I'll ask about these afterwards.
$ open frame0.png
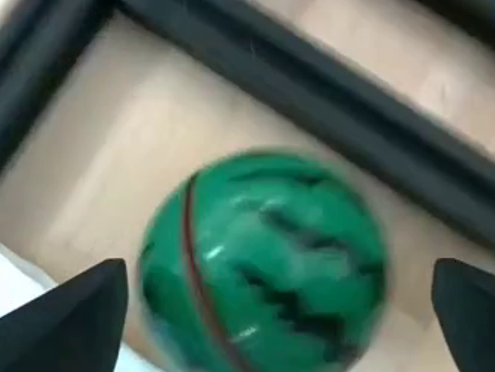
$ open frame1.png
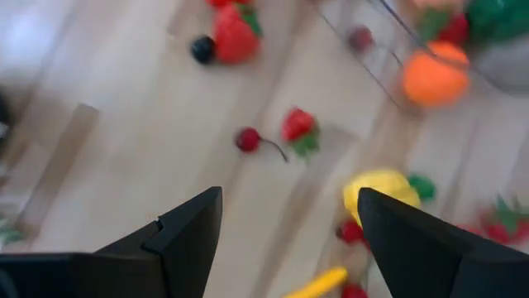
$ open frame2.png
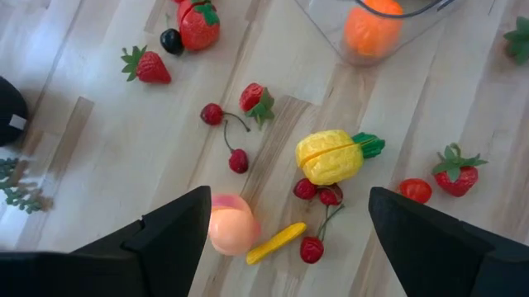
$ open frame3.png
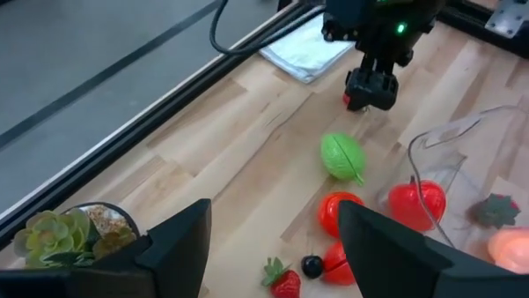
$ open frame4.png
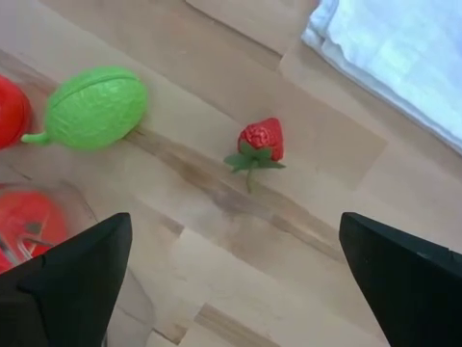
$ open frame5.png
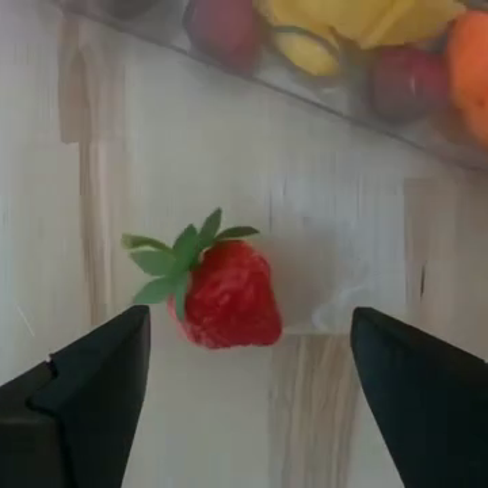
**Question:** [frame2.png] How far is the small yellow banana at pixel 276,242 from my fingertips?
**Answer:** 16.0 cm in a straight line.

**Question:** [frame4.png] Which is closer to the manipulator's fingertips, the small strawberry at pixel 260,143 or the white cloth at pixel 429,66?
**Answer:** It's the small strawberry that's closer.

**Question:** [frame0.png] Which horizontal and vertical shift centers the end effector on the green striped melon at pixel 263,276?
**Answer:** About 0.7 cm to the left and 0.3 cm up.

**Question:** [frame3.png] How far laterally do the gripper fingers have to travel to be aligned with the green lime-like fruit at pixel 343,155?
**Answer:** 10.2 cm to the right, roughly.

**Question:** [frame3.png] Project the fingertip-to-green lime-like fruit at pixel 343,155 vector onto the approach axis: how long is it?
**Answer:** 23.0 cm forward.

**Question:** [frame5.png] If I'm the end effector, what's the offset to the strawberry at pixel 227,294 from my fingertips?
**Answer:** 0.6 cm to the left, 0.2 cm up and 1.4 cm forward in the hand's frame.

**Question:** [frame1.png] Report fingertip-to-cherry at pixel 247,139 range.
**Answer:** Around 12.7 cm, I'd say.

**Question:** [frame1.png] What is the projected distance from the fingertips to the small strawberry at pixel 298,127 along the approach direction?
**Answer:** About 11.9 cm.

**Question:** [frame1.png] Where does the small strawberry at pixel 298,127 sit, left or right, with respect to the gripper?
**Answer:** Should be right.

